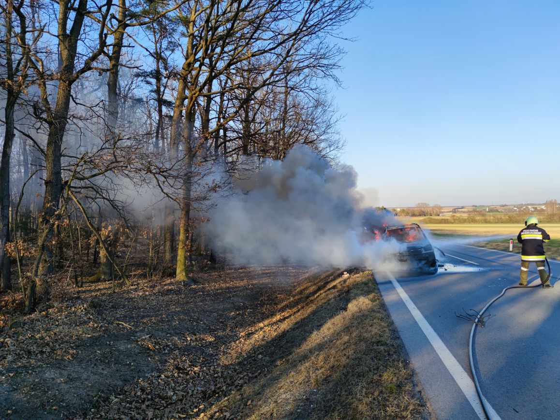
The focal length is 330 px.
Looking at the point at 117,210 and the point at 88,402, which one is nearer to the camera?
the point at 88,402

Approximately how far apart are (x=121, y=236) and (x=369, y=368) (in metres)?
10.6

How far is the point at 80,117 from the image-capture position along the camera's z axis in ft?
22.1

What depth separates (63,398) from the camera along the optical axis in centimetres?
405

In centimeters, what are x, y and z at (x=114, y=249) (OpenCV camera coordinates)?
(-565, 136, 1134)

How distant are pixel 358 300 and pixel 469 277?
14.4 ft

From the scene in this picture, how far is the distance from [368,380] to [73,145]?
11416 mm

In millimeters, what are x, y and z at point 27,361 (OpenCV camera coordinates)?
(-3467, 2081, 4559)

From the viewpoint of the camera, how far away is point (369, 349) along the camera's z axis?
4.36 m

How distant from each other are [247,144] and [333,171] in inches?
194

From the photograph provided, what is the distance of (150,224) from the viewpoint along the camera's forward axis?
11.8 m

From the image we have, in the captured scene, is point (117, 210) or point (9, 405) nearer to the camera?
point (9, 405)

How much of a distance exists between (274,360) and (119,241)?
8.61 m

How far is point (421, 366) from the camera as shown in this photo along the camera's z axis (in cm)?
388

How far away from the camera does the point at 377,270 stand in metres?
11.4

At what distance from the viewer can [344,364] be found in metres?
4.06

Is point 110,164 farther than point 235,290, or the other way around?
point 235,290

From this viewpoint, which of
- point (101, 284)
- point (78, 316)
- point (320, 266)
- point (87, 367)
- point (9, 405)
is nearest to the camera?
point (9, 405)

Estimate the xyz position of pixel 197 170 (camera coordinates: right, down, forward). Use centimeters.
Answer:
(-239, -113, 954)

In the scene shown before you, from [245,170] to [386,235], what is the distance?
6.00 metres

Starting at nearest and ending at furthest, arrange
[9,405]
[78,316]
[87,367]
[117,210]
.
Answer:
[9,405]
[87,367]
[78,316]
[117,210]

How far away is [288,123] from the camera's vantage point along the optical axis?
1812 centimetres

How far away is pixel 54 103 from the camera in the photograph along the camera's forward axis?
25.7ft
